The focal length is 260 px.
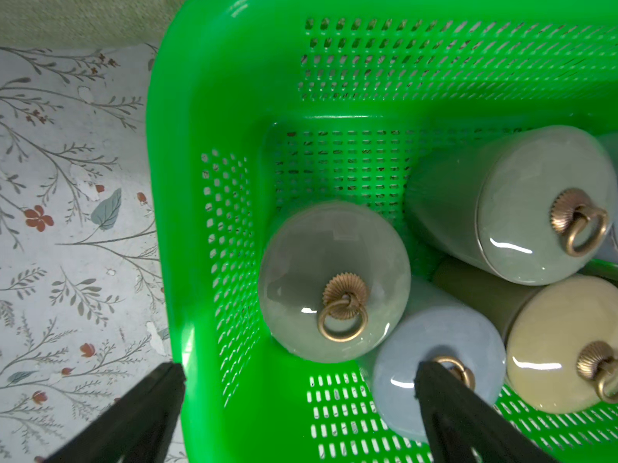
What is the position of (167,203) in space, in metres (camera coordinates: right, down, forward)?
(-0.059, -0.011, 0.108)

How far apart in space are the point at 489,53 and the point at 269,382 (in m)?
0.242

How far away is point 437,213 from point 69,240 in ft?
0.886

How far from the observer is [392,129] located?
7.93 inches

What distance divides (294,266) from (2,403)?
0.294m

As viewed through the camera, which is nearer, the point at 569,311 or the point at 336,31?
the point at 336,31

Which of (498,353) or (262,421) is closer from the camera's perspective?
(498,353)

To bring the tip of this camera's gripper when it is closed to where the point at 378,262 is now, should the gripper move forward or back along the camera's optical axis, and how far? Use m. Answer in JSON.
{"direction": "forward", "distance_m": 0.027}

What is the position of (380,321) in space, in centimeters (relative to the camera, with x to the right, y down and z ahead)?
(3.4, 4.1, 12.6)

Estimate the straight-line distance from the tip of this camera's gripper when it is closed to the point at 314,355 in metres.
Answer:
0.035

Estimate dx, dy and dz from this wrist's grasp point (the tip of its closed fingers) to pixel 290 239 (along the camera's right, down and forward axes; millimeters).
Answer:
(-9, -46, 27)

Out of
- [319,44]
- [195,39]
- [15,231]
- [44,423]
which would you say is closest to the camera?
[195,39]

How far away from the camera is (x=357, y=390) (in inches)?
7.88

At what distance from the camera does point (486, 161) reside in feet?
0.439

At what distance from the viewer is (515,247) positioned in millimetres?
127

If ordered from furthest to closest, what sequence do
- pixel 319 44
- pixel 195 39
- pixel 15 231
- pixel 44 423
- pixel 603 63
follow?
pixel 44 423, pixel 15 231, pixel 603 63, pixel 319 44, pixel 195 39

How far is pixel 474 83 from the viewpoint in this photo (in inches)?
6.52

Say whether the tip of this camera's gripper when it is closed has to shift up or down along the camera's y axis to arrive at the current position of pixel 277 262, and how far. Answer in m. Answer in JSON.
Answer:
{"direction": "up", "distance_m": 0.036}

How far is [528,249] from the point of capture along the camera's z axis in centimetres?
12.6

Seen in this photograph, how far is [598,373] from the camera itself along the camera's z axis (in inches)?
5.40

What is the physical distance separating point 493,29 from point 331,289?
0.140 m

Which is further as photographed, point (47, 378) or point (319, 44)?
point (47, 378)

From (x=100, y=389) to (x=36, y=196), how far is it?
156 mm

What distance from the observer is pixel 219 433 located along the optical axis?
0.134 m

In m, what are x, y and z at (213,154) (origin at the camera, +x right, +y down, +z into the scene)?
(-0.049, -0.037, 0.134)

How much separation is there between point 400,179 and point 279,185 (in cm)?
9.7

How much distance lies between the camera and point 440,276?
0.701 feet
